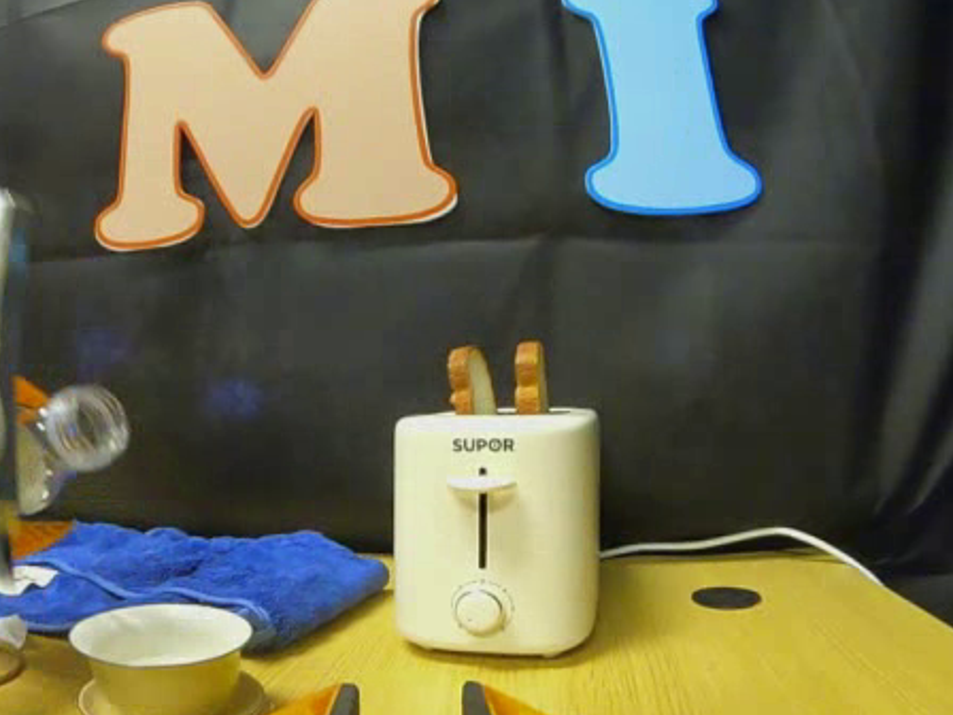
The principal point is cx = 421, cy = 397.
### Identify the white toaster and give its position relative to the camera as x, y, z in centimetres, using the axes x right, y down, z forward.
(4.7, 4.7, 39.7)

